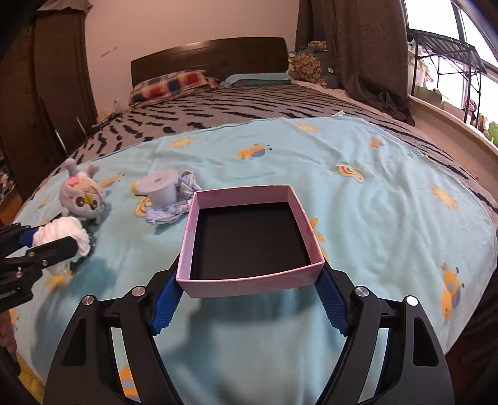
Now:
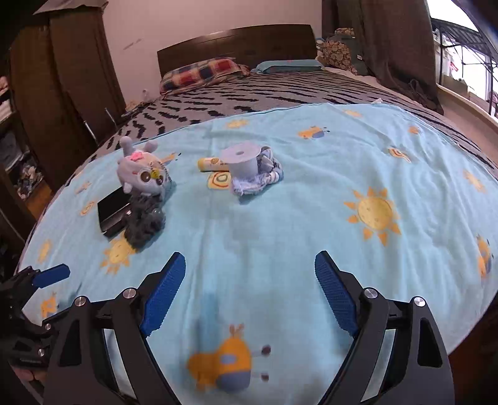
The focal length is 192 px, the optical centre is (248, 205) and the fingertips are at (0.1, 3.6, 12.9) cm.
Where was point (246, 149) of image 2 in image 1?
[163, 176]
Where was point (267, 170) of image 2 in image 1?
[185, 198]
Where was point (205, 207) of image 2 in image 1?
[127, 234]
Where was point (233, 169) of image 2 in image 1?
[151, 196]
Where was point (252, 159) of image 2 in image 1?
[167, 187]
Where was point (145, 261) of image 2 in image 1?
[75, 286]
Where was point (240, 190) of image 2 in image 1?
[152, 220]
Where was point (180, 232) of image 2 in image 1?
[104, 259]
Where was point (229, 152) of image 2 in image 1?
[147, 179]
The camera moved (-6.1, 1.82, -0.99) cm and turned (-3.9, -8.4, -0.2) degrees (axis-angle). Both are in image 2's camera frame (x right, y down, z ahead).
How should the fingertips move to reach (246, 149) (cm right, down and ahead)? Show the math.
Match in image 1: (163, 176)
Lens distortion: too large to triangulate
Depth ≈ 21.6 cm
Right of the camera = (x - centre x) · depth / focal length = (246 - 248) · 21.6 / 192 = -0.2 cm
Down from the camera = (y - centre y) · depth / focal length = (149 - 205) · 21.6 / 192 = -6.3 cm
Offset = (right, down, depth) - fingertips = (-0.2, -6.3, 21.6) - (0.1, 3.6, 12.9) = (-0.3, -9.9, 8.7) cm
Is that point where the fingertips would close? no
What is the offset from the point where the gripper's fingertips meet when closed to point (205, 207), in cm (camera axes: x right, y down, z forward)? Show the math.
Match in image 1: (127, 234)
Lens distortion: too large to triangulate
Depth ≈ 21.9 cm
Right of the camera = (x - centre x) · depth / focal length = (205 - 248) · 21.9 / 192 = -4.9 cm
Down from the camera = (y - centre y) · depth / focal length = (207 - 205) · 21.9 / 192 = 0.2 cm
Offset = (right, down, depth) - fingertips = (-4.9, 0.2, 21.9) - (0.1, 3.6, 12.9) = (-5.0, -3.4, 9.0) cm
Is that point where the fingertips would close? no
